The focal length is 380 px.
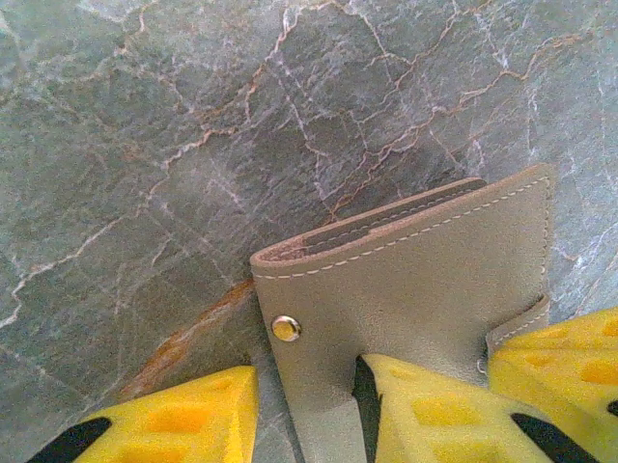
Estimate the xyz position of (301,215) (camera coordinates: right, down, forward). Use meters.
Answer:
(-0.001, -0.004, 0.089)

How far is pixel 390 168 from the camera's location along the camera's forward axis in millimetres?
96

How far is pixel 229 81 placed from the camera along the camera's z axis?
73mm

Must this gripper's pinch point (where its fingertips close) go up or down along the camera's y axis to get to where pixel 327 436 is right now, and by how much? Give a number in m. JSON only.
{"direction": "down", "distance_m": 0.021}

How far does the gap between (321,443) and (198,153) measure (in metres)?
0.08

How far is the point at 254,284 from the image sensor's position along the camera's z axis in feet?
0.29

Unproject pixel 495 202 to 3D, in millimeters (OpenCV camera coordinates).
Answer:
(47, -7, 92)

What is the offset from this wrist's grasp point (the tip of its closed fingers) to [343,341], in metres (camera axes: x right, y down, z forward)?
(0.008, -0.009, -0.004)

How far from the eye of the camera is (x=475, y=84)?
3.94 inches

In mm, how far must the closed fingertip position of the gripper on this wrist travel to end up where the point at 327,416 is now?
15

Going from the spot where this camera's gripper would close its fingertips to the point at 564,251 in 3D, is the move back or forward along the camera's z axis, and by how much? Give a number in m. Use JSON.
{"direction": "forward", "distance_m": 0.048}

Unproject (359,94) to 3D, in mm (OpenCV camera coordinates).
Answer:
(13, -32, 86)

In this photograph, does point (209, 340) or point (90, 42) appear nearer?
point (90, 42)

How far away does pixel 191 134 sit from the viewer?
7.3cm

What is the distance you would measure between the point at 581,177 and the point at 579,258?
34mm

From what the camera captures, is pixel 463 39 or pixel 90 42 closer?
pixel 90 42

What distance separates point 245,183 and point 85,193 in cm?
3.0

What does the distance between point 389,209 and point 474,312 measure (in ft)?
0.12

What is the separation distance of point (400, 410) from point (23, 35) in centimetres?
8.6

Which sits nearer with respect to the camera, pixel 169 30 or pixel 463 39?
pixel 169 30

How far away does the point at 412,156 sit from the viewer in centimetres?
9.8

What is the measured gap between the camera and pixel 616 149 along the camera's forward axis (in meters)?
0.14

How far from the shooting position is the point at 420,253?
0.09 metres

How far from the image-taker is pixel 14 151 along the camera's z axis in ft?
0.20

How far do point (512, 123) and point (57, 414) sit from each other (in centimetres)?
13.5
